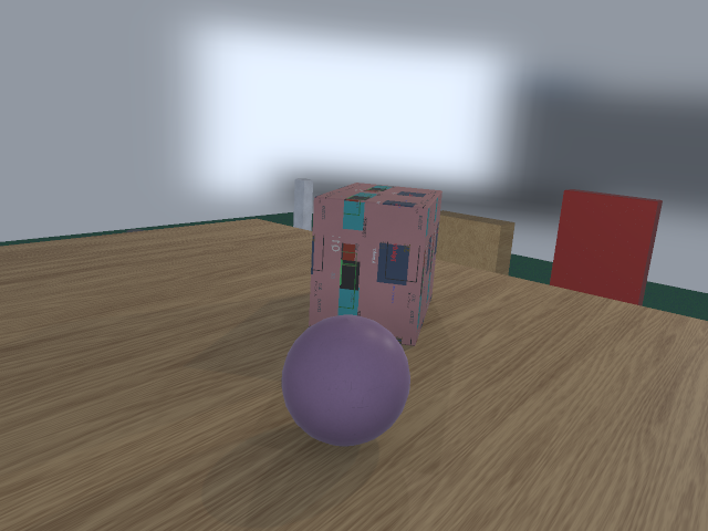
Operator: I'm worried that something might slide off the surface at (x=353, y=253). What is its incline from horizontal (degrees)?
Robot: 90 deg
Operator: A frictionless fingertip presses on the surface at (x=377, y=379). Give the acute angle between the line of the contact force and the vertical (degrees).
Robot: 65 deg
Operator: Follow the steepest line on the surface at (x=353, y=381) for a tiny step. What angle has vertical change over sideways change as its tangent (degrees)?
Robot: 64 deg
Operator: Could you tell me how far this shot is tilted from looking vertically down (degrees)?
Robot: 76 deg
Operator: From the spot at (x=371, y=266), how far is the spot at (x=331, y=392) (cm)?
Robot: 14.5 cm
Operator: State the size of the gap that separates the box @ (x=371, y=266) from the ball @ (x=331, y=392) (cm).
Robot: 8.8 cm
